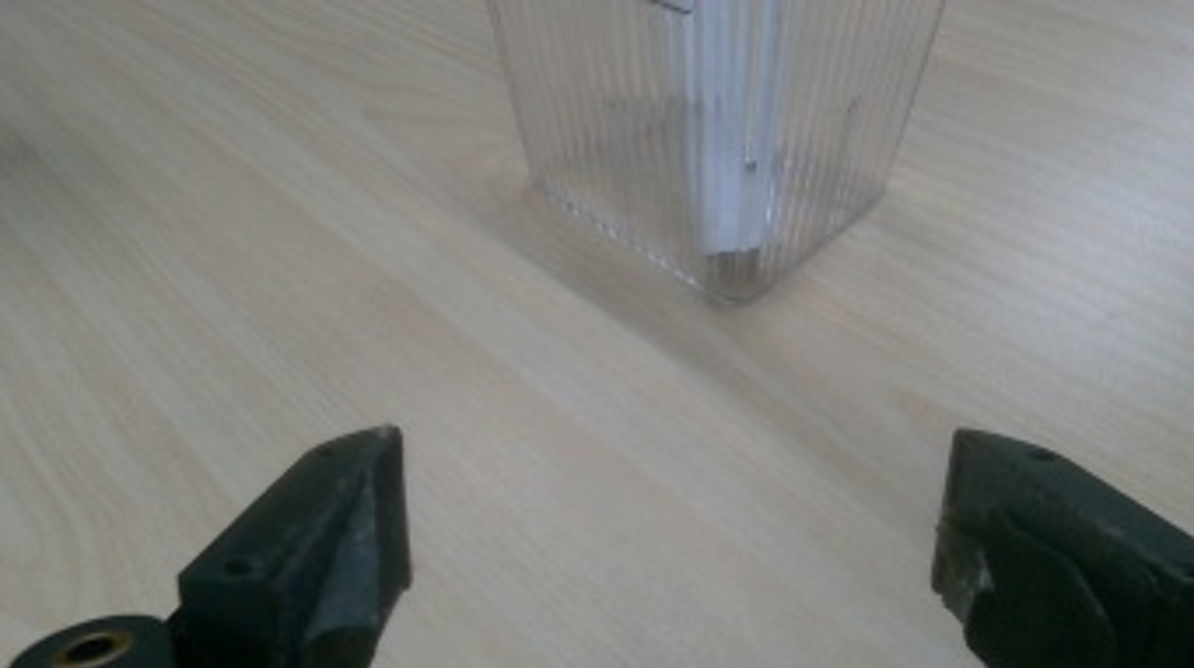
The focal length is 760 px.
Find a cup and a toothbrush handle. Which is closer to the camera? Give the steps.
Cup: pixel (632, 141), depth ≈ 21.3 cm
Toothbrush handle: pixel (730, 120), depth ≈ 18.2 cm
Depths: 18.2 < 21.3
Closer: toothbrush handle
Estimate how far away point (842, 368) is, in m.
0.215
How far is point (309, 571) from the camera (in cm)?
7.0
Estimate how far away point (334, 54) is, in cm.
35.0
